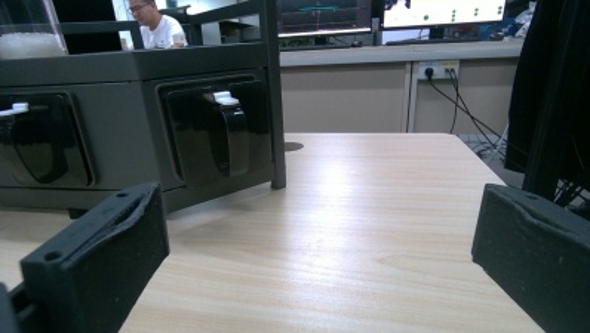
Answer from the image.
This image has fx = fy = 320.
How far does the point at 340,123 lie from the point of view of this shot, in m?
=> 1.68 metres
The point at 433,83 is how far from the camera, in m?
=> 1.48 metres
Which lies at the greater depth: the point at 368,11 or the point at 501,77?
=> The point at 368,11
